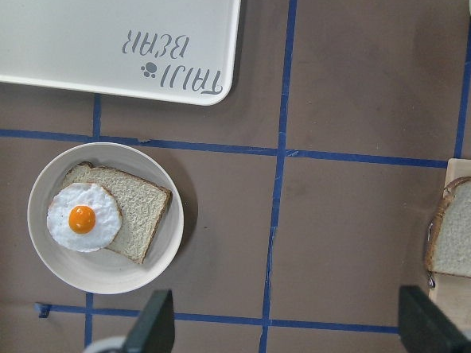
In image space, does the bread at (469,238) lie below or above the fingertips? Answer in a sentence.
The bread at (469,238) appears above the fingertips in the image.

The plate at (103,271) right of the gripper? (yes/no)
No.

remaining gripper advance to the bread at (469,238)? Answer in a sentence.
The fingertips would draw level with the bread at (469,238) after a forward move of 32.7 cm.

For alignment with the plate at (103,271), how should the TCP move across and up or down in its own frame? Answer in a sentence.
The sideways and vertical offset from the gripper's axis to the plate at (103,271) is 22.0 cm to the left and 12.8 cm down.

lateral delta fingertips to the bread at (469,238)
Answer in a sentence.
The lateral move that lines the hand up with the bread at (469,238) is 27.2 cm to the right.

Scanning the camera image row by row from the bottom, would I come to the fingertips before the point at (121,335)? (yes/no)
No.

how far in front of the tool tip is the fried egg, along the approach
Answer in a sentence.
Only counting the approach direction, the fried egg is forward of the fingertip plane by 30.3 cm.

